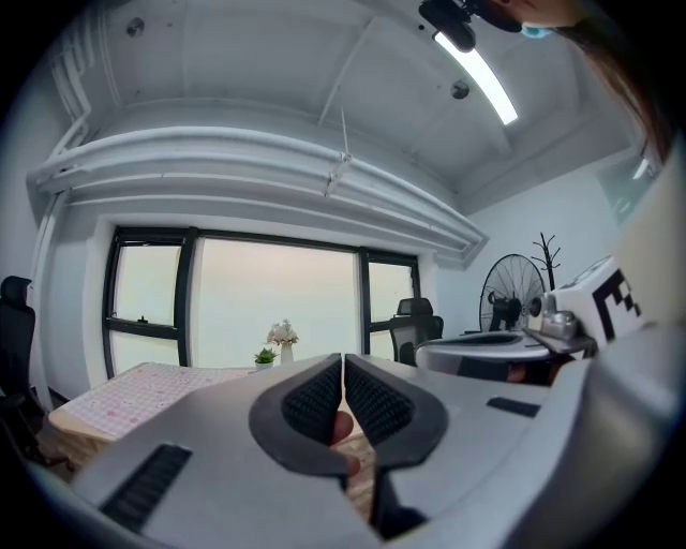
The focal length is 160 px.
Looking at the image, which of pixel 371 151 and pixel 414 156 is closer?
pixel 371 151

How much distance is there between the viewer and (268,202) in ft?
3.856

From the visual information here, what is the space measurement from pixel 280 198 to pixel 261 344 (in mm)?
1264

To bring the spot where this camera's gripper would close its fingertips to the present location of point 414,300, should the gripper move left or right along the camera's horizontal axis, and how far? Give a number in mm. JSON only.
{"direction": "right", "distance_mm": 705}

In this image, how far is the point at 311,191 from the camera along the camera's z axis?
1177mm

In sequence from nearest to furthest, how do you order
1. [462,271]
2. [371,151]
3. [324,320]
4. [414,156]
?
[324,320] → [371,151] → [414,156] → [462,271]

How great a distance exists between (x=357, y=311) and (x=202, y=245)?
1.650 m

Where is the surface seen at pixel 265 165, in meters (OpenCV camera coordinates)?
(-0.494, -0.697, 0.870)

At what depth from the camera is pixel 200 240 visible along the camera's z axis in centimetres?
117.4

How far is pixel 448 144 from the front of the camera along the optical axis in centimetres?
177.0

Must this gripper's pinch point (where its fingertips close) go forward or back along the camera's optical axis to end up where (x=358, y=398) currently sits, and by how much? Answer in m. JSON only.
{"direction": "back", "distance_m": 0.028}

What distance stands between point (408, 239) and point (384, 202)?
67.7 centimetres

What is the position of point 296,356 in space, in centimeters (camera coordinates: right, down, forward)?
(-42.7, 76.8, 138.2)

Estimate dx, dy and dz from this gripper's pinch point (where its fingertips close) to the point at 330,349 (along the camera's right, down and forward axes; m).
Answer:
(-0.124, 0.696, 1.419)

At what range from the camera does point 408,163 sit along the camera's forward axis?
2014 millimetres

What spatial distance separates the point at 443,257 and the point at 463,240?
513mm

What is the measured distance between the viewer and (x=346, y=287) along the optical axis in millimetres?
1719

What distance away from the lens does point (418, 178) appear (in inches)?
80.03

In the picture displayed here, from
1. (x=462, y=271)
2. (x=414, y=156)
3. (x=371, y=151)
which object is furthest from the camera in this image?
(x=462, y=271)

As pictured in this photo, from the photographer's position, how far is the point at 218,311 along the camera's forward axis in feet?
3.863

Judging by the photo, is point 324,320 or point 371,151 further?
point 371,151

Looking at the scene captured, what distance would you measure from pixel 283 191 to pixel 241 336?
4.159ft

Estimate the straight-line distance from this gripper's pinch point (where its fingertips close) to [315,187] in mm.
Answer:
1234

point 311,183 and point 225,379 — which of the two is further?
point 311,183

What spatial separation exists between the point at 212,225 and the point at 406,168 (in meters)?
2.406

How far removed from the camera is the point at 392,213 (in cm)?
153.1

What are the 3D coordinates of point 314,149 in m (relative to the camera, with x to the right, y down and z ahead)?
(-0.162, -0.731, 0.806)
